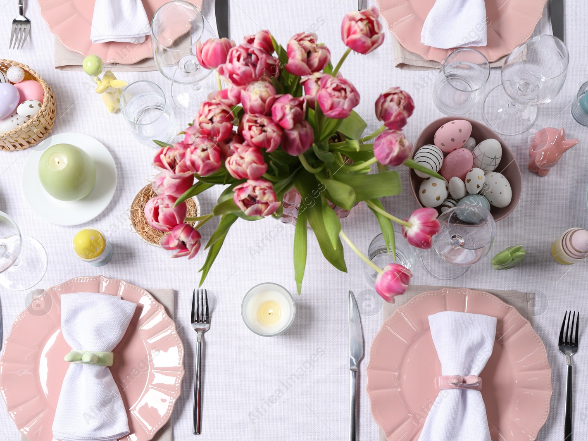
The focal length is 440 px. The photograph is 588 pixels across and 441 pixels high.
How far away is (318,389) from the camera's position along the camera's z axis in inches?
31.3

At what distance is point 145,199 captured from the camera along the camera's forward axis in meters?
0.80

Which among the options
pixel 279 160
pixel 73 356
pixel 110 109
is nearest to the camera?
pixel 279 160

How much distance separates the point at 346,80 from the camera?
45cm

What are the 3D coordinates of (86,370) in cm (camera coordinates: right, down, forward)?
(-35, 26, 75)

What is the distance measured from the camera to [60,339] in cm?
79

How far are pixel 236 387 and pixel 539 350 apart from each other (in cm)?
53

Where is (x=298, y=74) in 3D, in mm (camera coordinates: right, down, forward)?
(5, -158, 480)

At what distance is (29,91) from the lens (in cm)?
83

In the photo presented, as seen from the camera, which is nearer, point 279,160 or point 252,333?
point 279,160

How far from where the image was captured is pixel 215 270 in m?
0.82

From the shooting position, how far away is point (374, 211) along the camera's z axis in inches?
23.1

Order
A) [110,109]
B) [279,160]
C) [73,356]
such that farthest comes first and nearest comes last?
[110,109] → [73,356] → [279,160]

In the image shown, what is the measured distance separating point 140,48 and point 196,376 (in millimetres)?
631

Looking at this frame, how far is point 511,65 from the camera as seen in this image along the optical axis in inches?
32.3

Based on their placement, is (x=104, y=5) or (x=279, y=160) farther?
(x=104, y=5)

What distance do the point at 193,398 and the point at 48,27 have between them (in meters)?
0.78

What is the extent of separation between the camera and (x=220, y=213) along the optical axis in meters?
0.52

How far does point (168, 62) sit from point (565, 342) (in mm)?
845

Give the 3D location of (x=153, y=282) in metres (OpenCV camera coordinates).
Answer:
(-0.26, 0.12, 0.82)

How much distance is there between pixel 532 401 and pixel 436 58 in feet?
2.10

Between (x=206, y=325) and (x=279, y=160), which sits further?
(x=206, y=325)

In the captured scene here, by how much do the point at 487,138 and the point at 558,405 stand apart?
19.0 inches
